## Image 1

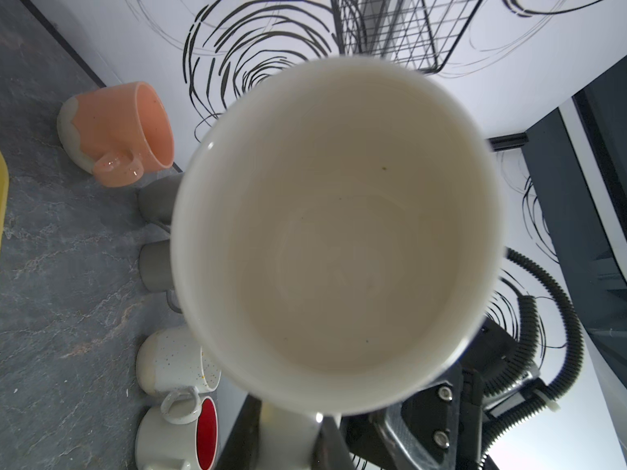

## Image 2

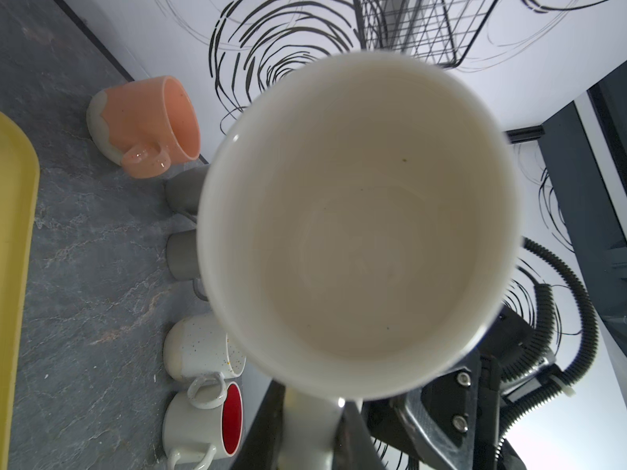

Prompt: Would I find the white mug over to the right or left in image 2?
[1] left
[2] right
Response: [1] left

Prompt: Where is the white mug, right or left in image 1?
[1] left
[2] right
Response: [1] left

